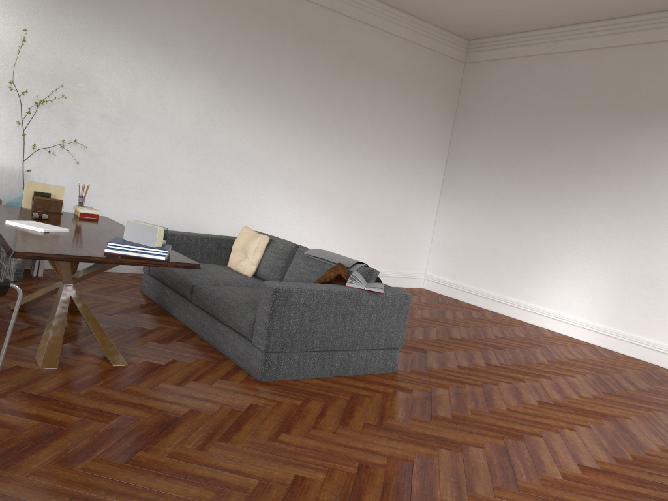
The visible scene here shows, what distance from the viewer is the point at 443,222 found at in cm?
930

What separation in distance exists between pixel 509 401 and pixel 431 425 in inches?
39.6

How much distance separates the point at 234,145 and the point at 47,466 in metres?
5.32

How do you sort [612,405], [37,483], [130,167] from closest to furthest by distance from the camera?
[37,483] → [612,405] → [130,167]

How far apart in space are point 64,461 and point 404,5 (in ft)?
24.2

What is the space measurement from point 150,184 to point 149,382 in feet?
12.2

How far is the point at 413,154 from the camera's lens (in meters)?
8.90

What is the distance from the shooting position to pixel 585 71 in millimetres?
7478

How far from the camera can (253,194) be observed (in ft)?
24.5

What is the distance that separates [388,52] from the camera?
325 inches

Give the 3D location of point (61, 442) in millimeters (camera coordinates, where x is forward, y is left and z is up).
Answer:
(2610, 1229, -810)

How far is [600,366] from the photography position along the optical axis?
5.96m

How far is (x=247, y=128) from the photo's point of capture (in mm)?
7243

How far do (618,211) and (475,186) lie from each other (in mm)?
2291

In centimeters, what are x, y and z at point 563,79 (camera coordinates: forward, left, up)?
(772, -307, 244)

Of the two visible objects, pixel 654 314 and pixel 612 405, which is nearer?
pixel 612 405

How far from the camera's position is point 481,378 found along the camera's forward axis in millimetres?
4783

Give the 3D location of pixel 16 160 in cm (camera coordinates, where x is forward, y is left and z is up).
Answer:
(587, 322, 104)

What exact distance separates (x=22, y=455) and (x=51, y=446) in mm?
130

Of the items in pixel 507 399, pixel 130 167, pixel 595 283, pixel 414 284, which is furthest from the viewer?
pixel 414 284

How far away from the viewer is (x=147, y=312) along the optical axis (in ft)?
16.7

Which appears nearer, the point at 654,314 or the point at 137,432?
the point at 137,432

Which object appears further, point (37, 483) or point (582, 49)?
point (582, 49)
